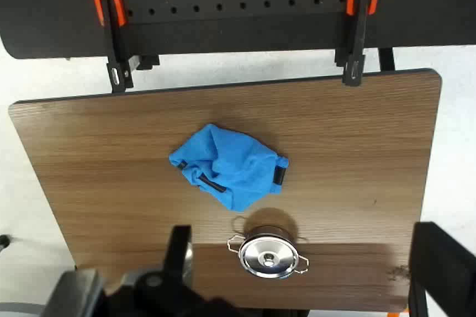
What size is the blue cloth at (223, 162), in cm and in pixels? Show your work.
True span ≈ 15.5 cm
Opposite edges: (187, 141), (273, 193)
Span in pixels = √((273 - 187)² + (193 - 141)²) = 100 px
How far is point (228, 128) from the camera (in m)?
0.60
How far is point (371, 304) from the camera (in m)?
0.77
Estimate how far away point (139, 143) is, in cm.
63.9
